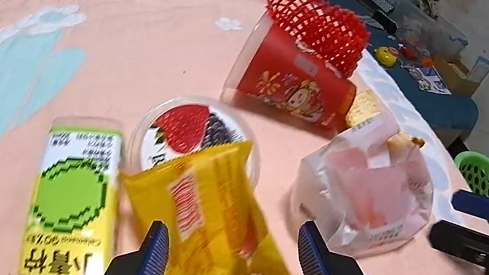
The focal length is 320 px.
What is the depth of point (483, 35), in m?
1.239
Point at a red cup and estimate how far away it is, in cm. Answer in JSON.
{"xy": [275, 67], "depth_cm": 26.8}
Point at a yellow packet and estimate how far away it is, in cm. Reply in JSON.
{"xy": [201, 194], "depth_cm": 17.2}
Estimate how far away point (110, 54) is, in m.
0.321
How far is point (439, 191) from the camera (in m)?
0.303
